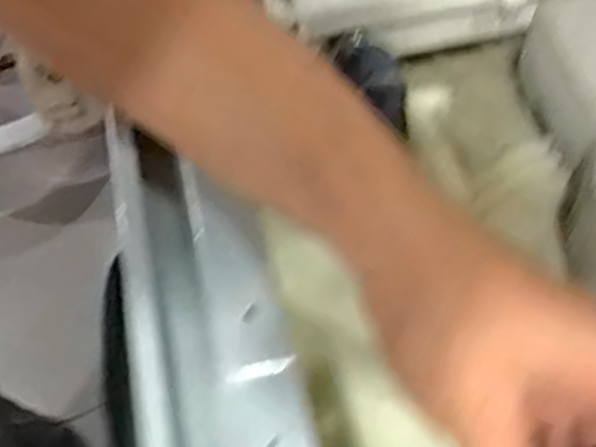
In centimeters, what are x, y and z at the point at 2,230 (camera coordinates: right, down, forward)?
(-48.9, 1.1, 130.1)

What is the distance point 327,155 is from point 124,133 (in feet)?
0.315

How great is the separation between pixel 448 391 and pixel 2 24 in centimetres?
23.0

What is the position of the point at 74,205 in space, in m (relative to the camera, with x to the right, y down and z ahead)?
(-0.383, -0.031, 1.333)

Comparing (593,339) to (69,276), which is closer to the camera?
(593,339)

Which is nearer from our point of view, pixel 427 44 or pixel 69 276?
pixel 427 44

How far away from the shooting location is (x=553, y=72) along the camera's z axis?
331 mm

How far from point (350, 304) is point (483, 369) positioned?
0.138m

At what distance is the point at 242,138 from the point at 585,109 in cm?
15.3

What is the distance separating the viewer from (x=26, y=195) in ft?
4.447

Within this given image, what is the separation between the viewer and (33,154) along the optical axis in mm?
1372

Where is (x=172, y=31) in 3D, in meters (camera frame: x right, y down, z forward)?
(-0.044, -0.068, 0.267)

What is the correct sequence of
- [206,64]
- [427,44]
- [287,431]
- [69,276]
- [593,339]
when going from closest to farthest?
[593,339]
[287,431]
[206,64]
[427,44]
[69,276]

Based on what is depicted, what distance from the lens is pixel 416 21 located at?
38.4 centimetres

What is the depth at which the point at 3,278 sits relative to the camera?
130.4cm

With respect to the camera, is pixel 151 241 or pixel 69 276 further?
pixel 69 276

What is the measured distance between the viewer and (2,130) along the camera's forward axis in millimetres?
1229

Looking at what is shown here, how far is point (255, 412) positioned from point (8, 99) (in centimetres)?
135.7

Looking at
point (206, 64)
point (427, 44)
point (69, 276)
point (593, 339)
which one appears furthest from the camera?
point (69, 276)

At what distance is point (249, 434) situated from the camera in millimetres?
240

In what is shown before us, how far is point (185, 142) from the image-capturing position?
278 mm

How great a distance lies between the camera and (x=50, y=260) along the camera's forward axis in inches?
51.49

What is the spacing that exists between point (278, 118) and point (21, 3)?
0.116m
